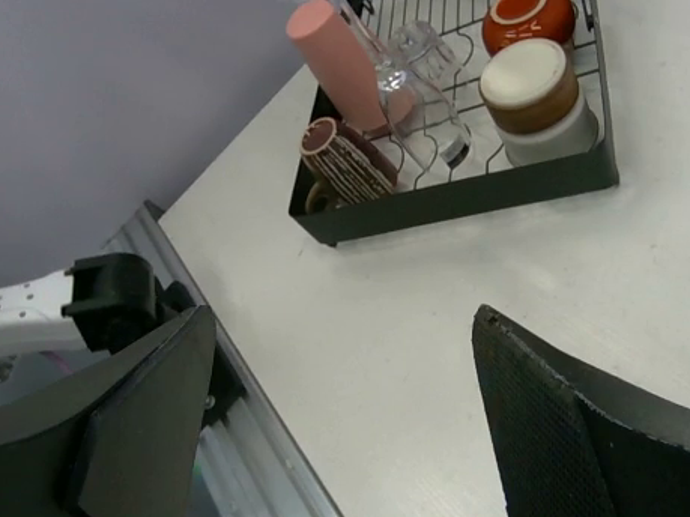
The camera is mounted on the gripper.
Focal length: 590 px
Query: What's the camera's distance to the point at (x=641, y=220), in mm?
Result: 444 millimeters.
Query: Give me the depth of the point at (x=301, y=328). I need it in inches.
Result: 22.7 inches.
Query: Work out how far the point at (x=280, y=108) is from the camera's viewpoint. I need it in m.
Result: 0.787 meters.
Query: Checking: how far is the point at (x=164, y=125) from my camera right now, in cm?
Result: 79.3 centimeters.
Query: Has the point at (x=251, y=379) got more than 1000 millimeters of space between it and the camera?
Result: No.
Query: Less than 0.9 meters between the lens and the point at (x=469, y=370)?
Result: Yes.
